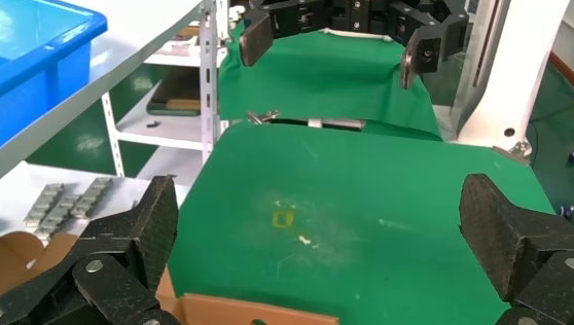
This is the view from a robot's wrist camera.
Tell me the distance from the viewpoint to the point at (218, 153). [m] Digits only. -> 0.836
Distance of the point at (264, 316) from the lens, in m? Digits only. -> 0.503
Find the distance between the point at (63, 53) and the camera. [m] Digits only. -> 0.358
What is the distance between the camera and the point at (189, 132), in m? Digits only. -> 1.720
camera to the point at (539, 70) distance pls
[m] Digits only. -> 1.726
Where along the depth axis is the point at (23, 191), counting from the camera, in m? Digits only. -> 0.891
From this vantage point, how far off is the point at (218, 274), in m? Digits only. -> 0.599
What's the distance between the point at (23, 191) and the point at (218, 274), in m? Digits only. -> 0.533
